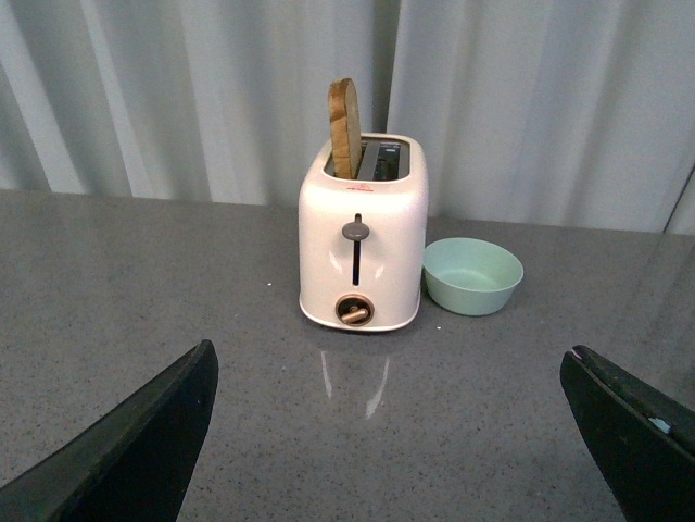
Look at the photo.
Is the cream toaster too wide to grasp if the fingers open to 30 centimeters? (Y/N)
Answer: N
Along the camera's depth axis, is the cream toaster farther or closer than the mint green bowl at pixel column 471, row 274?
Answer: closer
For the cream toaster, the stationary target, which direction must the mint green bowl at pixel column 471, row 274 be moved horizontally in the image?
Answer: left
